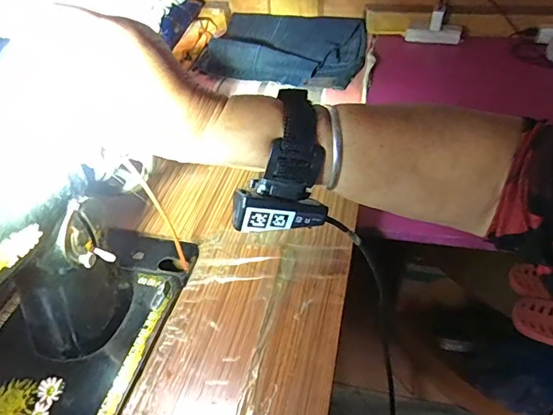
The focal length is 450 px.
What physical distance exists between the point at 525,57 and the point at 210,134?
2.913 ft

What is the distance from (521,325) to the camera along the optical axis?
796 millimetres

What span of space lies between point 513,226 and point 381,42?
0.796 meters

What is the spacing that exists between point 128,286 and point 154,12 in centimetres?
65.4

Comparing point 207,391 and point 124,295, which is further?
point 124,295

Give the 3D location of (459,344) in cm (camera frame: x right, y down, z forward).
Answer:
(44.1, 33.0, 106.9)

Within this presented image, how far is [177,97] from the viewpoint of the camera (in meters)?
0.277

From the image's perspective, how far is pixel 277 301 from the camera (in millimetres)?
452

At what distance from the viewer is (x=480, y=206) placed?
0.322 m

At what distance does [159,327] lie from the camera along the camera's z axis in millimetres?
444

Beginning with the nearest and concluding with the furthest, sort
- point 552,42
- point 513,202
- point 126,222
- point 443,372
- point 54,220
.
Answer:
1. point 513,202
2. point 54,220
3. point 126,222
4. point 552,42
5. point 443,372

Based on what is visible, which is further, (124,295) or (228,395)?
(124,295)

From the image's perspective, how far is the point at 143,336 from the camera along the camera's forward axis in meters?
0.436

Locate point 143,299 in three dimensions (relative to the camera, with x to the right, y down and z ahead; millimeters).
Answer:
(-139, 96, 468)

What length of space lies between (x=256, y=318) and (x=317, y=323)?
60mm

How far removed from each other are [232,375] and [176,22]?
2.638 feet

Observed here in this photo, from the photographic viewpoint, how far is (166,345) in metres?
0.429

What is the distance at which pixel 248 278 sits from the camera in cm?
47.6

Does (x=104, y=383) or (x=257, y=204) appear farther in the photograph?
(x=104, y=383)

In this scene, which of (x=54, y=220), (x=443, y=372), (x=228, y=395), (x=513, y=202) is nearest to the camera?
(x=513, y=202)

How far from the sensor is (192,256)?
50.8cm

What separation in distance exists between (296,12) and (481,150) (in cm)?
87.7

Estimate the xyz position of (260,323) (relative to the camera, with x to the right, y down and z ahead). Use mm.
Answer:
(-15, 113, 435)
